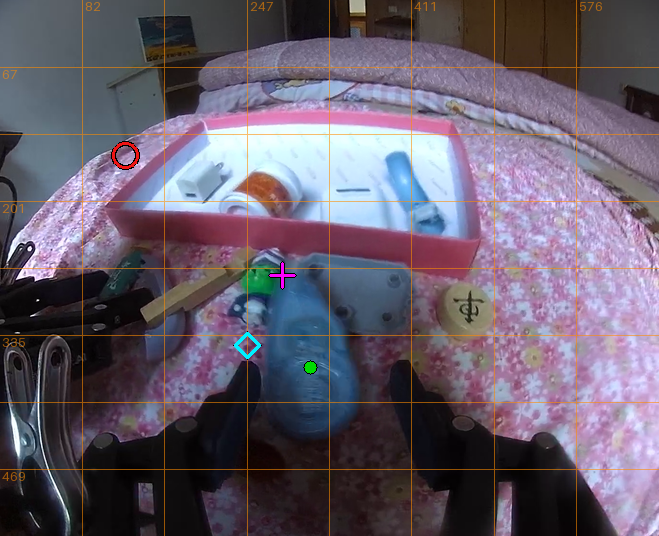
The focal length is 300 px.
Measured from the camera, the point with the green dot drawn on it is 11.4 cm away.
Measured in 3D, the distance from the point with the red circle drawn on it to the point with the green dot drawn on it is 50.1 cm.
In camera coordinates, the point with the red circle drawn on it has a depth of 39.4 cm.
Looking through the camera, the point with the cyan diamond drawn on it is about 14.2 cm away.
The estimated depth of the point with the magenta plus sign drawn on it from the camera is 15.4 cm.
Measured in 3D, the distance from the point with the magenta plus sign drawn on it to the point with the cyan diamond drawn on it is 4.1 cm.
